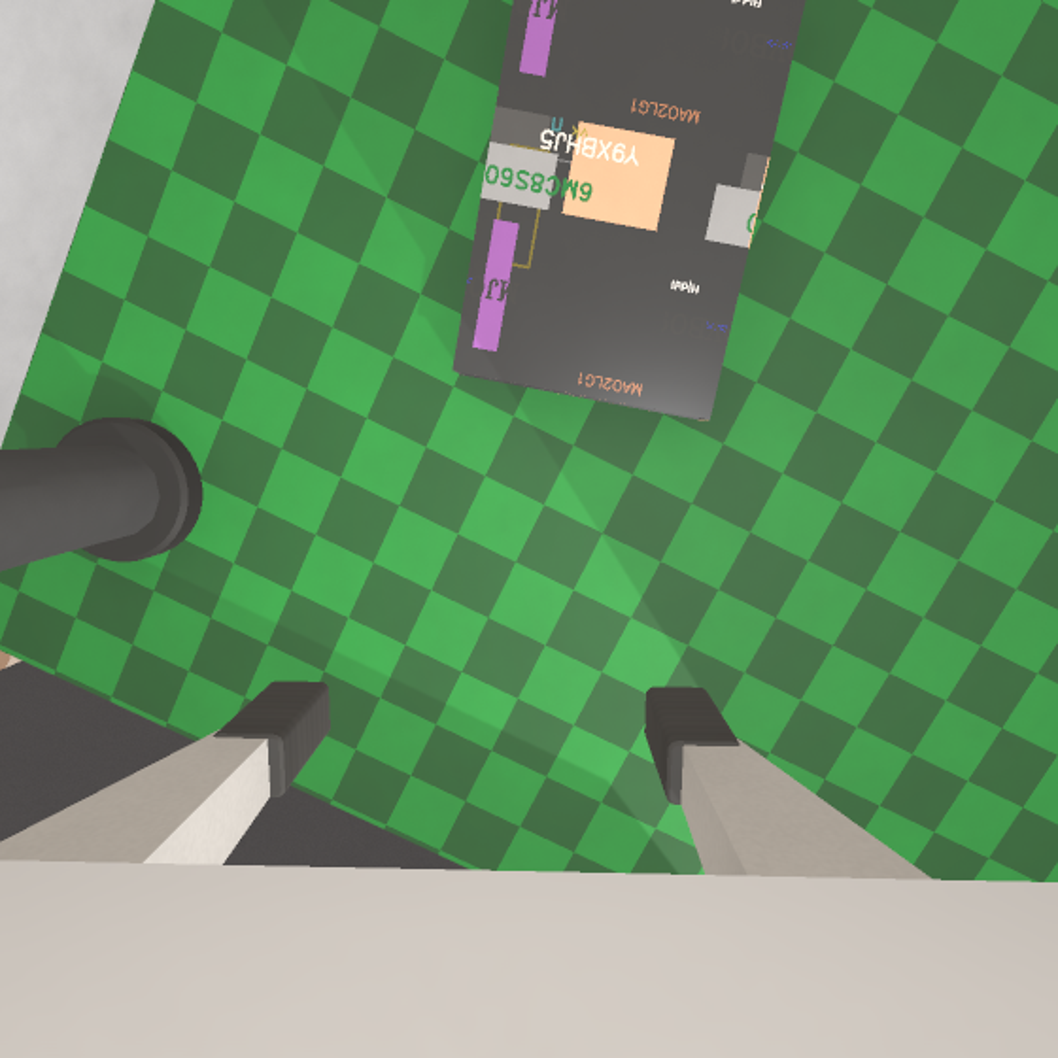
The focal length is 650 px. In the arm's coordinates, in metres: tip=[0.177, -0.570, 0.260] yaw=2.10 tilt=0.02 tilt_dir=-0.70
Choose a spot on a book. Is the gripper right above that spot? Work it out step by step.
Book: at (624, 195)
Going straight down, the gripper lands at: (535, 511)
Gap right in the picture ≈ 0.048 m
Gap up in the picture ≈ 0.179 m
Picture right, in the arm's axes = (cos(yaw), sin(yaw)) = (cos(2.10), sin(2.10)) = (-0.505, 0.863)
Picture up, in the arm's axes = (-sin(yaw), cos(yaw)) = (-0.863, -0.505)
Move = gap right · picture right + gap up · picture up = 0.048 · (-0.505, 0.863) + 0.179 · (-0.863, -0.505) = (-0.179, -0.049) m
Goal = tip + move = (0.177, -0.570) + (-0.179, -0.049) = (-0.002, -0.619) m
Distance to move = √((-0.179)² + (-0.049)²) = 0.186 m
Lined up (within 0.02 m)? 0.186 ≥ 0.02, so no
